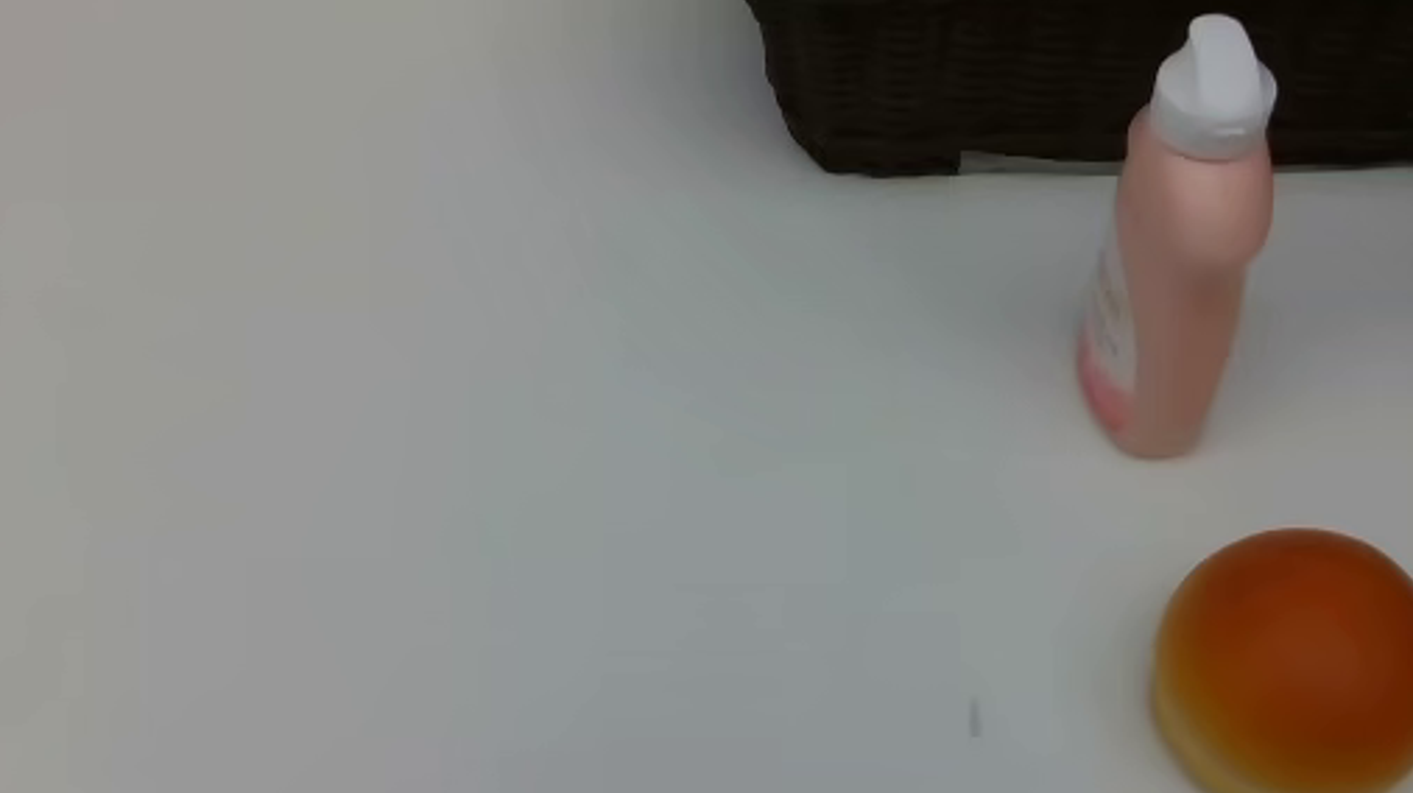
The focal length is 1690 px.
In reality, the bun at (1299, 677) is 6.7 cm wide.
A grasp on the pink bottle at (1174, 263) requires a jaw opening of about 3.7 cm.
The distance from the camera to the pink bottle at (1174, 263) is 42.0 cm.
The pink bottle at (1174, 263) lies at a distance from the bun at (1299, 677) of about 10.6 cm.
